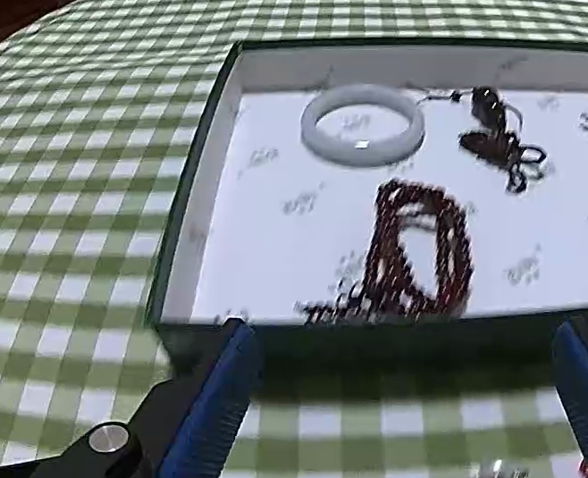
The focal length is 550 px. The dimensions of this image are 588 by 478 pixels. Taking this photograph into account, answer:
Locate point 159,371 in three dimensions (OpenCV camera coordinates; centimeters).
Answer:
(-5.5, 5.2, 21.1)

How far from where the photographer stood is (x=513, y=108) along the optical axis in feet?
1.039

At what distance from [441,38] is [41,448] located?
1.014 ft

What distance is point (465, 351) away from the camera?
18.9cm

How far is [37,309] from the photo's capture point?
23.7cm

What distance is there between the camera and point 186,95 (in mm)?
359

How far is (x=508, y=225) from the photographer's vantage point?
248 mm

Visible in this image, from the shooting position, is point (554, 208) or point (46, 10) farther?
point (46, 10)

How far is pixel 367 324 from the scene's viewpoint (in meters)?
0.175

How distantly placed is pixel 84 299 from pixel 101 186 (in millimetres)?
80

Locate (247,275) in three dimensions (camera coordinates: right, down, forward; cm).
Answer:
(-2.1, 1.6, 24.1)

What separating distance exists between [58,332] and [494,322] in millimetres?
180

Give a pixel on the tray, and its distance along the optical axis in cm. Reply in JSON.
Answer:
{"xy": [353, 333], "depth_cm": 17.9}

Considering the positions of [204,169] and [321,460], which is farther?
[204,169]

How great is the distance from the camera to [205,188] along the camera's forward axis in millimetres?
265

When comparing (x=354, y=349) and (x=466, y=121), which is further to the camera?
(x=466, y=121)

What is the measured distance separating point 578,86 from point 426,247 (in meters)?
0.187

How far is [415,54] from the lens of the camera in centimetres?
32.5
